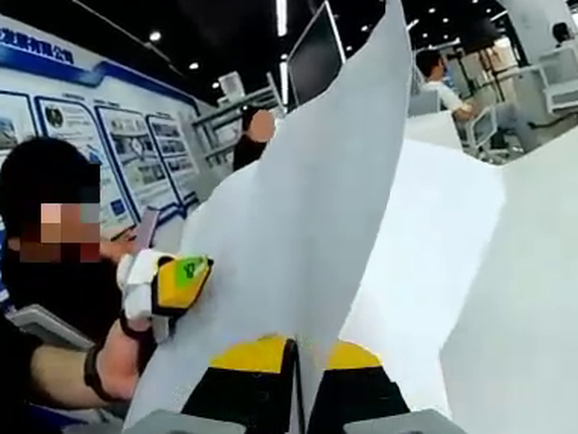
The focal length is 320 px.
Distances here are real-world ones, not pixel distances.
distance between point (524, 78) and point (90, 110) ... 386cm
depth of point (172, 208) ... 311cm
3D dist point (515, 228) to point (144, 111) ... 365cm
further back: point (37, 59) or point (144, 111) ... point (144, 111)
